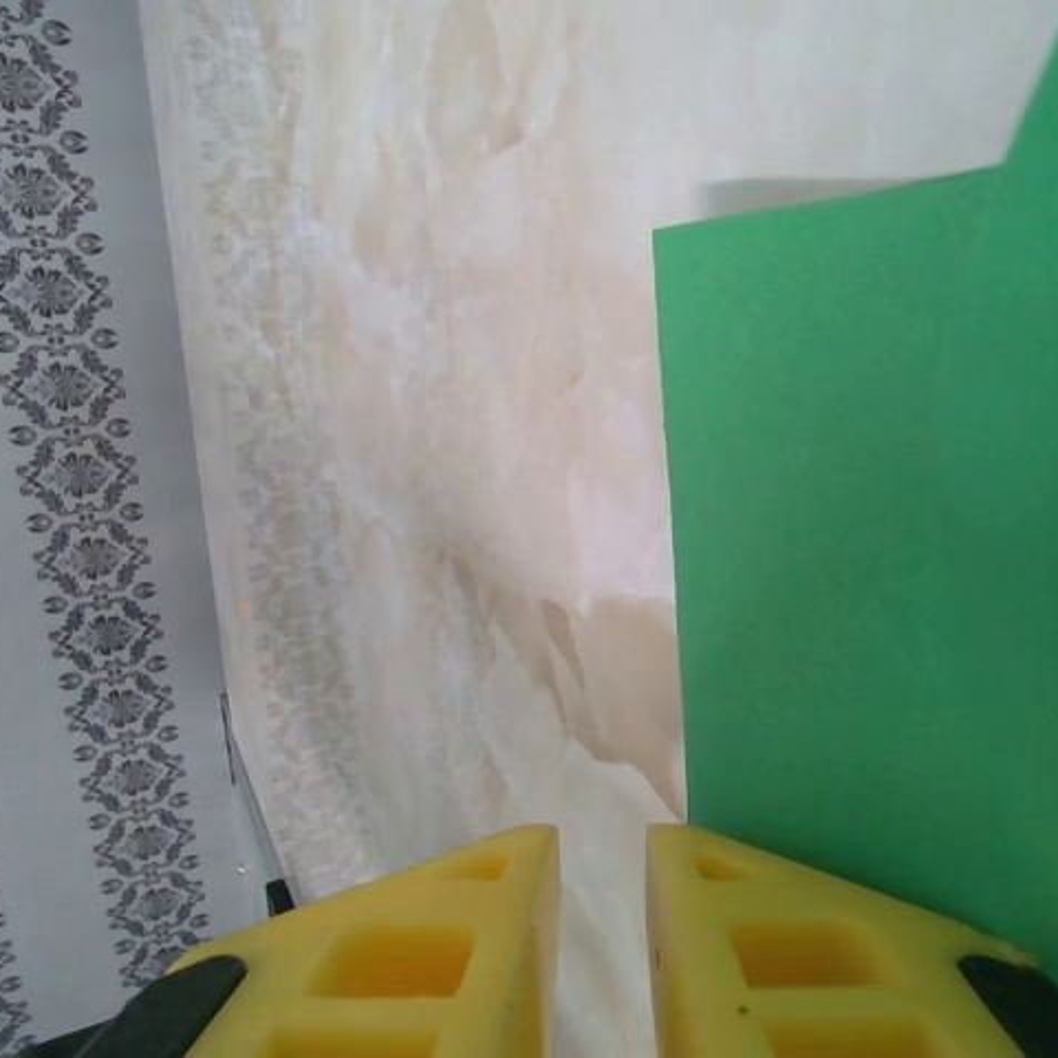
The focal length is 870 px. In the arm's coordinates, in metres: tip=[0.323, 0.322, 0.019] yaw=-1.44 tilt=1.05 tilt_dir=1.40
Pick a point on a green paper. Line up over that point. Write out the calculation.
Green paper: pixel (986, 413)
Going straight down, the gripper lands at: (705, 832)
Gap right in the picture ≈ 0.035 m
Gap up in the picture ≈ 0.049 m
Picture right, in the arm's axes = (cos(yaw), sin(yaw)) = (cos(-1.44), sin(-1.44)) = (0.130, -0.991)
Picture up, in the arm's axes = (-sin(yaw), cos(yaw)) = (0.991, 0.130)
Move = gap right × picture right + gap up × picture up = 0.035 × (0.130, -0.991) + 0.049 × (0.991, 0.130) = (0.053, -0.028) m
Target = tip + move = (0.323, 0.322) + (0.053, -0.028) = (0.376, 0.294) m
Distance to move = √(0.053² + (-0.028)²) = 0.060 m
Lined up already (within 0.02 m)? 0.060 ≥ 0.02, so no
